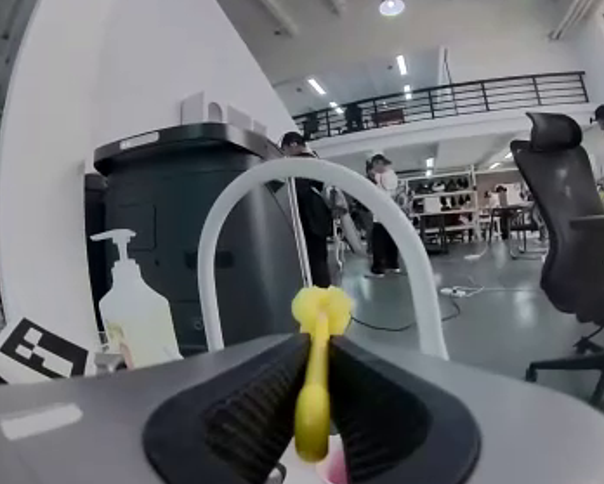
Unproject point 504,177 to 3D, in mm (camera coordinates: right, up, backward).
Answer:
(4244, 1247, -4474)

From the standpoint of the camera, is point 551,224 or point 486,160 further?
point 486,160

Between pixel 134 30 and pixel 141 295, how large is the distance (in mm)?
2189

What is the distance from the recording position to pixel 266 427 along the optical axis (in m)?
0.088

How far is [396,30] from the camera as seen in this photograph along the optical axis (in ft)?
13.865

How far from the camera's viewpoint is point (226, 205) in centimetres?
21.6

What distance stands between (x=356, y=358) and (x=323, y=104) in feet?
22.690

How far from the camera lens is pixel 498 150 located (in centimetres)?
457.1

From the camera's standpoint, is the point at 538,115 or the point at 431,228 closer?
the point at 538,115

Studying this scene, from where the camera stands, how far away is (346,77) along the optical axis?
541.9 centimetres

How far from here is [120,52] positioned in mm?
1327

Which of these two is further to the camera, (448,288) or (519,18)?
(519,18)

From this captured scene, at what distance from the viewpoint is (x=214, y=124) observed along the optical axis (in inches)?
21.50

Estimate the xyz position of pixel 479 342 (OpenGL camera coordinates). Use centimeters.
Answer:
(100.1, -60.8, -128.8)

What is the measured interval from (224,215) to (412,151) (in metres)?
6.037

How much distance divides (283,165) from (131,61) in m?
2.104

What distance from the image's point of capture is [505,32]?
3338mm

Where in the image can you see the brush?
(313, 368)
